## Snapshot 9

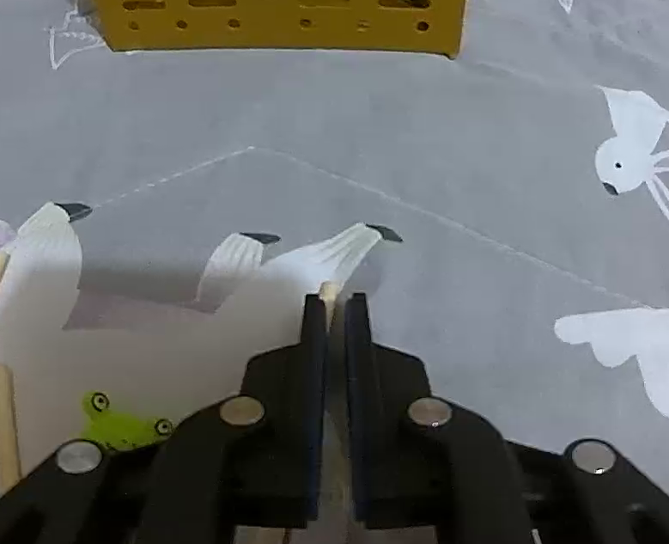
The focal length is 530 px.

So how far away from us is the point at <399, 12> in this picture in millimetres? About 179 millimetres.
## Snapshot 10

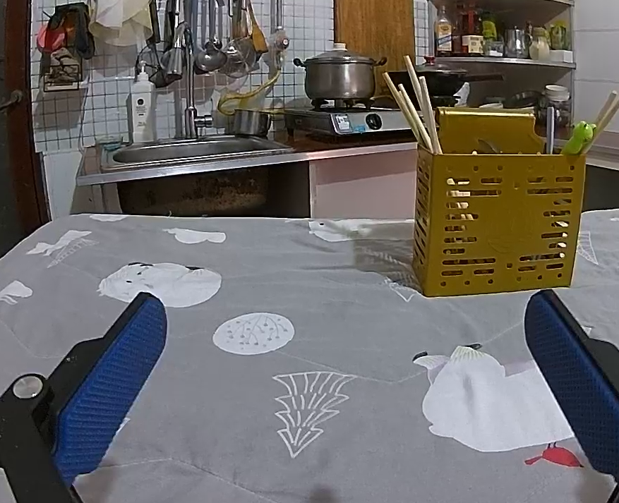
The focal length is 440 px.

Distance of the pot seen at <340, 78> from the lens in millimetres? About 1344 millimetres.
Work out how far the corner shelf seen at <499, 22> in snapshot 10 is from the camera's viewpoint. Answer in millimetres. About 1827 millimetres.
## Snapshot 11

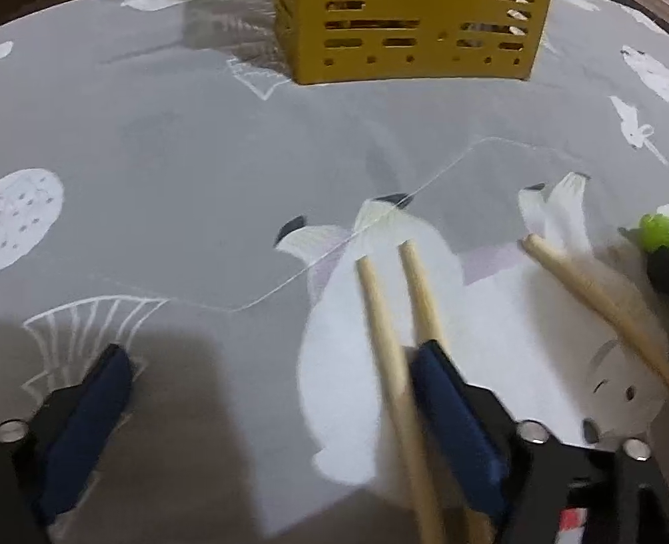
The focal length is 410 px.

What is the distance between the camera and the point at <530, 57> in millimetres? About 209 millimetres.
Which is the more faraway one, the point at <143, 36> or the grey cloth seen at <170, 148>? The point at <143, 36>.
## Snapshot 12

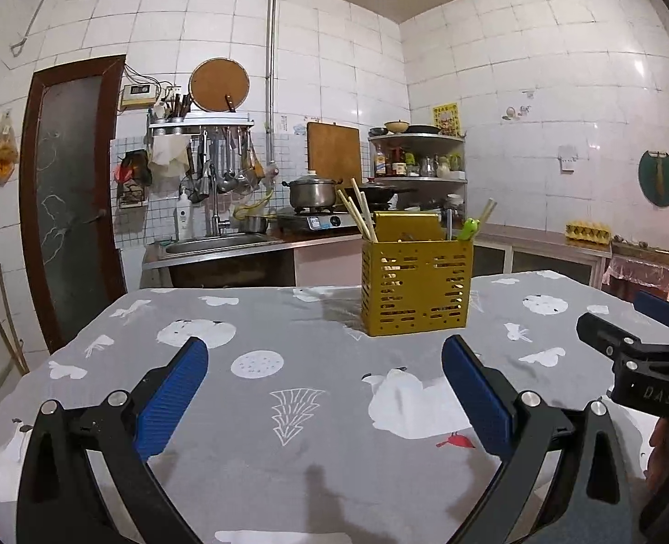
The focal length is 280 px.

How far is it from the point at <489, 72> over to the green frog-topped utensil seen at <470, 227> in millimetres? About 2075 millimetres.
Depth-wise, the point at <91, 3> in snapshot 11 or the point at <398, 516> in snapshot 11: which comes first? The point at <398, 516> in snapshot 11.
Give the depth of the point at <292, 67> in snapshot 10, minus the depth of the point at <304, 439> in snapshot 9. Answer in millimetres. 1541 millimetres.
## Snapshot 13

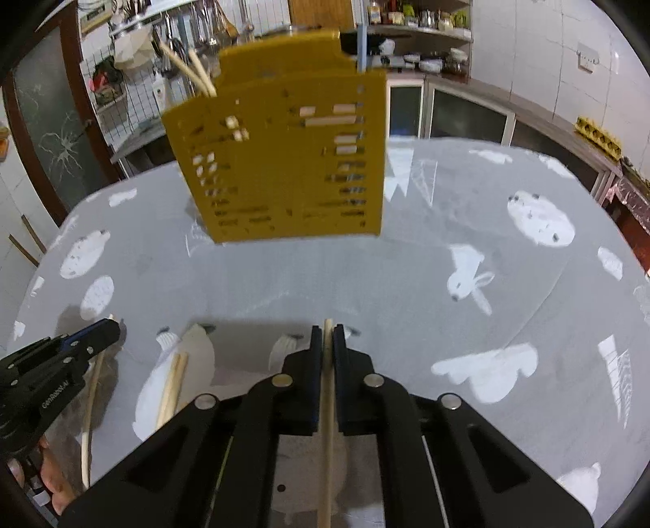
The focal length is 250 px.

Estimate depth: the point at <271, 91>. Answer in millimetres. About 120 millimetres.
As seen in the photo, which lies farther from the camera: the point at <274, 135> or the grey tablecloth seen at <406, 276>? The grey tablecloth seen at <406, 276>.
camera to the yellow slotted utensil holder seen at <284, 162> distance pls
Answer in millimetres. About 159 millimetres.
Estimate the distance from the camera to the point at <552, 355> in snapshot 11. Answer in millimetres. About 125 millimetres.
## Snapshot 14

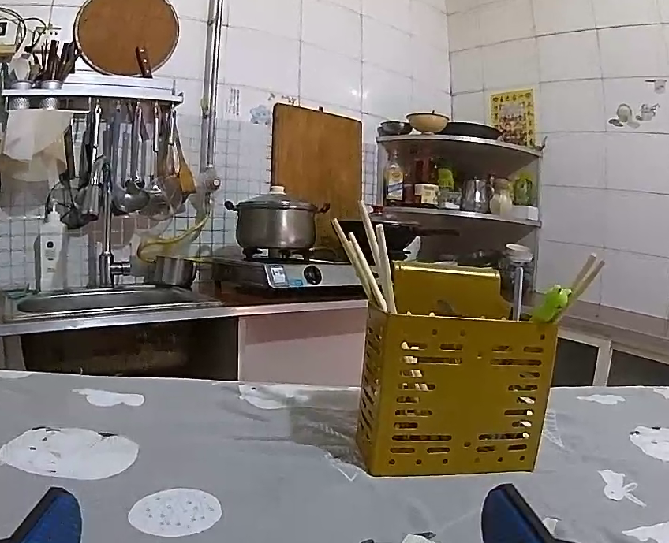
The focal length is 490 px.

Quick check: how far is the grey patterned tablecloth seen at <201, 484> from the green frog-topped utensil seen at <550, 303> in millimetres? About 305 millimetres.
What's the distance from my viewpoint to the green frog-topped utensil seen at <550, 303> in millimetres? About 368 millimetres.
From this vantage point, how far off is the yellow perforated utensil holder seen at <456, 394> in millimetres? About 366 millimetres.
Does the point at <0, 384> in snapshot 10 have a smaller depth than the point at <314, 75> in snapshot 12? Yes.
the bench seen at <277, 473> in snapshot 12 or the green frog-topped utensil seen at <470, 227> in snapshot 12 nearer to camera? The bench.
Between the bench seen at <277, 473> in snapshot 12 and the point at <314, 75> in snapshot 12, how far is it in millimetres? About 2116 millimetres.
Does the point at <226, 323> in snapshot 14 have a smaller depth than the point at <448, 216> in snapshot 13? No.
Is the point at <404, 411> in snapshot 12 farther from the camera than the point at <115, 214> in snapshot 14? No.
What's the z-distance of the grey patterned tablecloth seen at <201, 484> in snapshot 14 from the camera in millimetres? About 316 millimetres.
